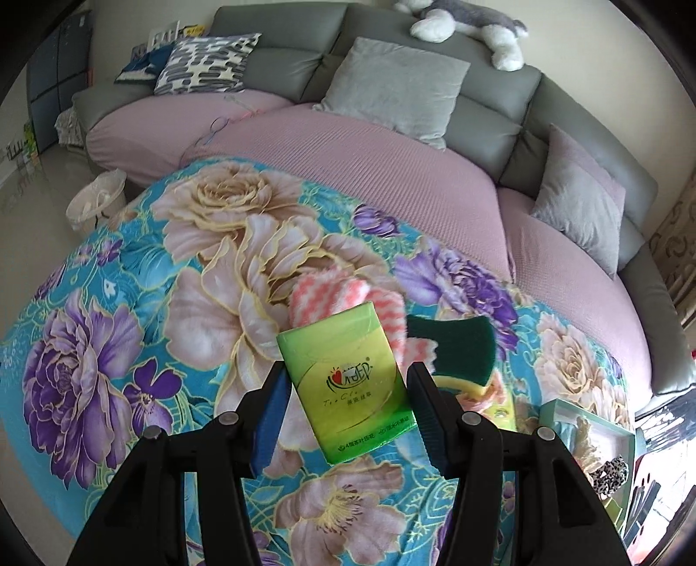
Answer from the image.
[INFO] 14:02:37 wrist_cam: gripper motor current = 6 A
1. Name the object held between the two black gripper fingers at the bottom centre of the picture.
A green tissue pack
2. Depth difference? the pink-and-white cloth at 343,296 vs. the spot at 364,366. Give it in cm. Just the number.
12.5
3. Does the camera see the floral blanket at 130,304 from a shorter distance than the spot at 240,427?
No.
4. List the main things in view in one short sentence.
There is a grey sofa with cushions and a plush toy, a floral-covered table, a green tissue pack, a sponge, a pink-and-white cloth, a box of small items and a waste bin.
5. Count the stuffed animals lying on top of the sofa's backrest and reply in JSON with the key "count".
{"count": 1}
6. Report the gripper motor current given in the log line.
6 A
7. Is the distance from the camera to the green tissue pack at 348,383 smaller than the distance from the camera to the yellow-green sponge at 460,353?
Yes.
